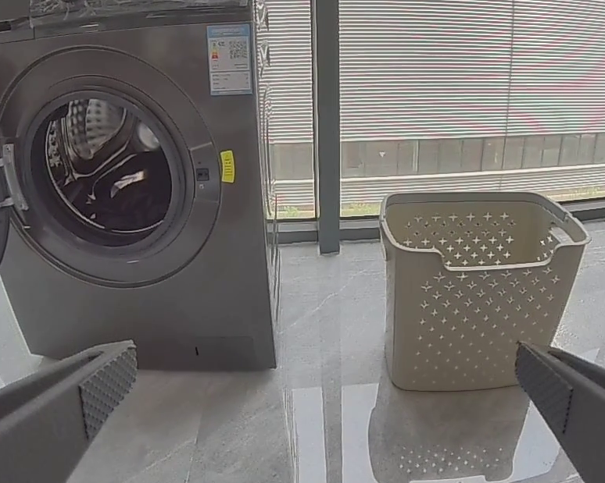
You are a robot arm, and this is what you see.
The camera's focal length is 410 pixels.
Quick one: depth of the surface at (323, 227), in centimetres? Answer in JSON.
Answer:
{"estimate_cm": 129.7}
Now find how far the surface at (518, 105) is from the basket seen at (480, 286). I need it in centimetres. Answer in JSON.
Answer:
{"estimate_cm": 88.0}
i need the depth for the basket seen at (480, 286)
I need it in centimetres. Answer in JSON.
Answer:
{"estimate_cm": 67.9}
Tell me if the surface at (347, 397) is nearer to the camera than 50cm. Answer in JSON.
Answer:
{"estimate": false}
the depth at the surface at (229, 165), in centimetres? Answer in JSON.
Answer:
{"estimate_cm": 65.8}
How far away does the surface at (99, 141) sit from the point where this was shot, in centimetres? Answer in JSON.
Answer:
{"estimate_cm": 70.1}
